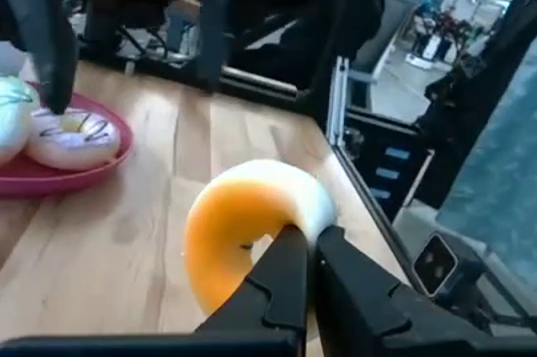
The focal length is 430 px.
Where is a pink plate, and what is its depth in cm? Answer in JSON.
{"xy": [17, 183], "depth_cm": 30.2}
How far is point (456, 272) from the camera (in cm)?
34.6
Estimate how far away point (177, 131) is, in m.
0.530
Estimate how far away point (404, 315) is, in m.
0.063
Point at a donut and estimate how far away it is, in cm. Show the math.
Location: (264, 197)
Edges: (185, 262), (316, 180)
Apparent size = √((316 − 185)² + (262 − 180)²) = 155 px
True size ≈ 4.0 cm
Distance = focal length × true size / apparent size = 430 × 4.0 / 155 = 11.1 cm
